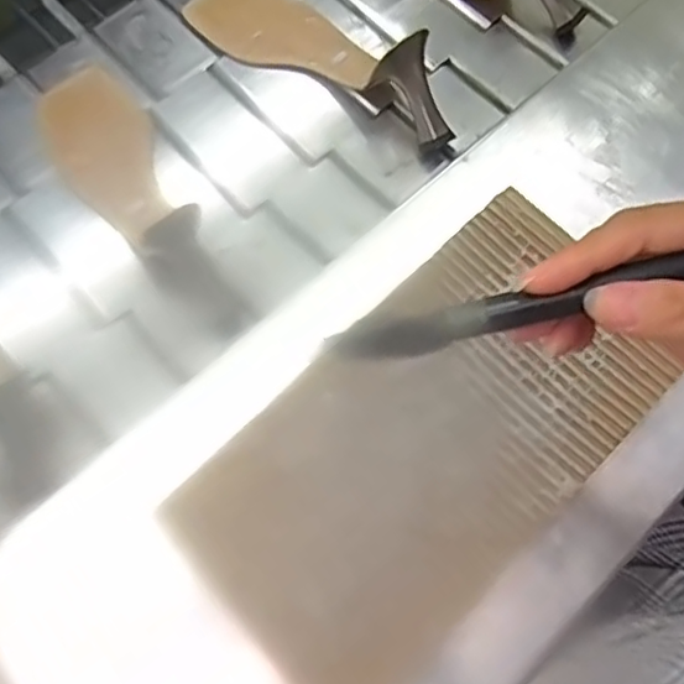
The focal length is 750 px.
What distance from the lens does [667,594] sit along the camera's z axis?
1.601 feet

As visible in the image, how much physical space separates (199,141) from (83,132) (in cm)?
9.0

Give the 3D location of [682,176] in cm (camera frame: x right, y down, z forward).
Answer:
(24.1, -11.7, 52.4)

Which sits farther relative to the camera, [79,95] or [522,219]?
[79,95]

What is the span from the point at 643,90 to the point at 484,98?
4.69 inches

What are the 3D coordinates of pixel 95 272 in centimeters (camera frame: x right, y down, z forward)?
(-17.7, -5.0, 53.7)

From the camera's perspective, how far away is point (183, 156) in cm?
57.3

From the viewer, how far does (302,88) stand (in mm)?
587

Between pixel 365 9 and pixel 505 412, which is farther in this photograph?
pixel 365 9

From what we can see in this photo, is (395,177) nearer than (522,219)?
No

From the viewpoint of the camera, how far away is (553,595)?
42.0cm

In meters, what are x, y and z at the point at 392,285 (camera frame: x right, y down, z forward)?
(0.032, -0.036, 0.473)

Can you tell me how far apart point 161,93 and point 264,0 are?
117mm

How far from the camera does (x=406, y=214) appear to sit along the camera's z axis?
50.6 cm

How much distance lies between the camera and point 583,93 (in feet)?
1.748

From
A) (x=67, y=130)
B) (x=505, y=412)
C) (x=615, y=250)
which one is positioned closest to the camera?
(x=615, y=250)

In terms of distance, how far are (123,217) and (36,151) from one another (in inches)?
3.74

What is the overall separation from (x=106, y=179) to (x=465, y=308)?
0.378 meters

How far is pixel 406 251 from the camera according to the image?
1.593ft

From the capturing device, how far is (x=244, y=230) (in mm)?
555

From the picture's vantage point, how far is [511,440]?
1.436ft

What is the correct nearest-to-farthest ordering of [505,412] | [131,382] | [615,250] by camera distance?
1. [615,250]
2. [505,412]
3. [131,382]

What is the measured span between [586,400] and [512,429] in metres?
0.049
